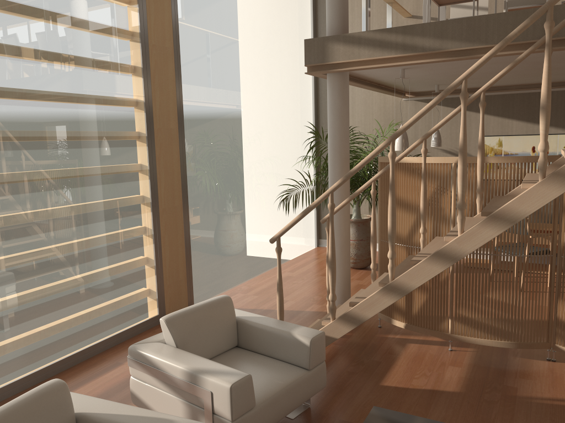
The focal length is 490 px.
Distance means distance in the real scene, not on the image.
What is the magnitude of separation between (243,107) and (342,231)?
2.43 meters

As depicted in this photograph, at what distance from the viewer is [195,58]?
17.4 ft

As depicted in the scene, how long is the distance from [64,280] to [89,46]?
1.94 meters

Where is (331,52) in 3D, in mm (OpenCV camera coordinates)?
(426, -1387, 4264)

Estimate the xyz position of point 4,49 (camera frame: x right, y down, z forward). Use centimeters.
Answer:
(-195, -114, 344)

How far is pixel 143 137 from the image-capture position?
465cm

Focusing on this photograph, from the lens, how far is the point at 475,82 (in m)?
6.25

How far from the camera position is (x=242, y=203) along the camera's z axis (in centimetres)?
626

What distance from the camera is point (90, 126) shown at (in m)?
4.11

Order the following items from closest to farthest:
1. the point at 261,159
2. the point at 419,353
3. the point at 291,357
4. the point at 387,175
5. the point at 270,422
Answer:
1. the point at 270,422
2. the point at 291,357
3. the point at 419,353
4. the point at 387,175
5. the point at 261,159

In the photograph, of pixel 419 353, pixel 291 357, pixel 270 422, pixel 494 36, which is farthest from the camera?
pixel 419 353

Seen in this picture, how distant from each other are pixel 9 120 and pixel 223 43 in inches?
114

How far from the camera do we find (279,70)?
274 inches

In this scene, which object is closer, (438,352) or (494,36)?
(494,36)

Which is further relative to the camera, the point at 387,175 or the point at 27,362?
the point at 387,175

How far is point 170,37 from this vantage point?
493 cm

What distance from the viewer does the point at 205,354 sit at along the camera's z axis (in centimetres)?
317

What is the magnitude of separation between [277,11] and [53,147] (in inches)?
164

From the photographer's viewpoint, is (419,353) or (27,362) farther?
(419,353)

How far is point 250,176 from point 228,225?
778mm

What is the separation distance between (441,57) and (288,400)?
2.83 metres

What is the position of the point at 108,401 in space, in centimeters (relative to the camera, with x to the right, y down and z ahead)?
(-84, 92, 237)

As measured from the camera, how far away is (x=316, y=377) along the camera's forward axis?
3.12 metres
